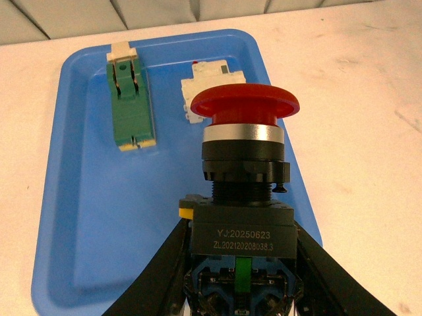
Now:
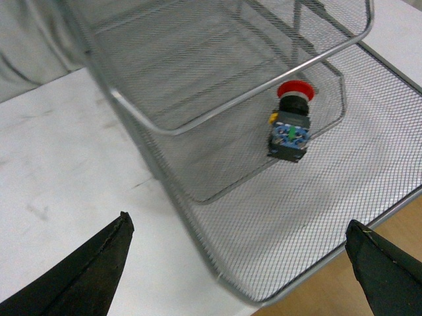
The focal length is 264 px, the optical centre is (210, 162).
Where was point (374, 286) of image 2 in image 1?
on the gripper
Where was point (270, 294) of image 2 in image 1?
out of view
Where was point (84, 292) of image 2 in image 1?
on the gripper
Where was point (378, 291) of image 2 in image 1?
on the gripper
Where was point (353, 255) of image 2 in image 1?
on the gripper
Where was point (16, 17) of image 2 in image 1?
out of view
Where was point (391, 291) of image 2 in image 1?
on the gripper
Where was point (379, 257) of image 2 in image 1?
on the gripper
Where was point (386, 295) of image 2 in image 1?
on the gripper
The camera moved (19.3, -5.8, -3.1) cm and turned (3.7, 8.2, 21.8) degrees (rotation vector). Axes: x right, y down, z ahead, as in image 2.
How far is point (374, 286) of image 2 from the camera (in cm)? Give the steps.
Same point in image 1: it moves with the camera, so can't triangulate
Depth ≈ 8.4 cm
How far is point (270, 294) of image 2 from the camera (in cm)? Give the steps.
Same point in image 1: out of view, so can't triangulate
Depth ≈ 18.5 cm
